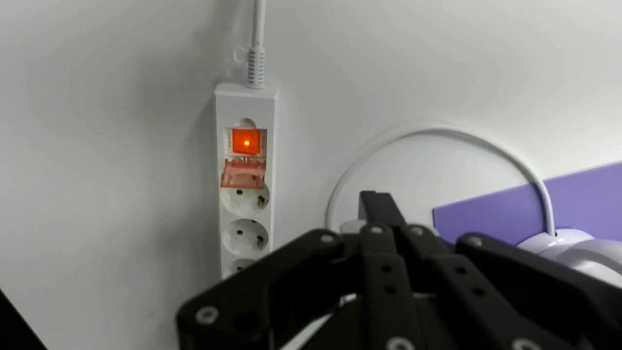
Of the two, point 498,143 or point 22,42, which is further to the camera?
point 498,143

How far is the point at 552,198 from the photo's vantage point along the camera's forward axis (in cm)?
36.8

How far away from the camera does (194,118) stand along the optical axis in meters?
0.309

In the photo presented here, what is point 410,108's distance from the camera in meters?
0.321

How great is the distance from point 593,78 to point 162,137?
1.276ft

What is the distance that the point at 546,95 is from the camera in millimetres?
325

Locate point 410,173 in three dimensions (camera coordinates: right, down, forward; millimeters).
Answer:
(96, -3, 348)

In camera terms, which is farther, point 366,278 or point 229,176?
point 229,176

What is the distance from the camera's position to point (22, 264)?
35.6 centimetres

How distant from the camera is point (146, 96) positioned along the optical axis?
11.76 inches

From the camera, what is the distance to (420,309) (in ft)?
0.291

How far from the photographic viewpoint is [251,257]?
0.332 m

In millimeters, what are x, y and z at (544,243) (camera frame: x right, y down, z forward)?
(242, 70, 373)

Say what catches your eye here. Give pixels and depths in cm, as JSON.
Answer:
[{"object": "long white power strip", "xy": [247, 209], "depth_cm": 31.0}, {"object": "switch", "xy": [246, 142], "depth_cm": 28.5}]

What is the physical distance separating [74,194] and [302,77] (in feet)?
0.776

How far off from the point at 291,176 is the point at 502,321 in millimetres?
273

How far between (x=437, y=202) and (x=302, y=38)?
0.208 m

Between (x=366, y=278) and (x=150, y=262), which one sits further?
(x=150, y=262)
